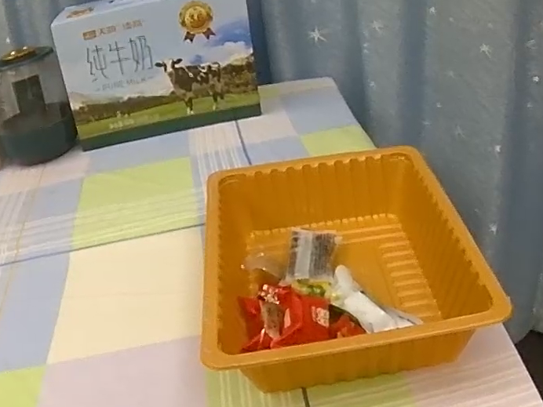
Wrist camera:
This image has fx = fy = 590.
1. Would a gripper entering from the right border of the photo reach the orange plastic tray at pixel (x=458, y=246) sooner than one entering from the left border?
yes
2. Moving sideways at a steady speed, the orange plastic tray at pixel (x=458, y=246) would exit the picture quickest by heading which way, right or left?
right
